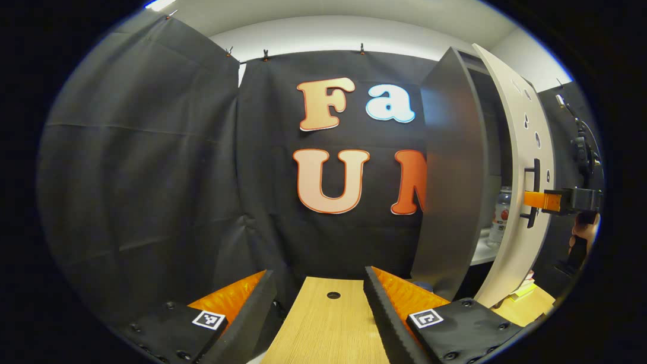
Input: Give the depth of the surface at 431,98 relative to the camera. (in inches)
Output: 20.5 in
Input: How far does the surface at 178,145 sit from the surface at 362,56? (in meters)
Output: 1.021 m
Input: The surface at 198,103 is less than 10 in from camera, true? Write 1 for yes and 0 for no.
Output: 0
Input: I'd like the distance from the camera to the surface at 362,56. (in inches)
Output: 32.2 in
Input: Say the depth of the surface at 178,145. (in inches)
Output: 20.9 in
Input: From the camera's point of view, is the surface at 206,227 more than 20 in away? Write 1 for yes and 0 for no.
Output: 1
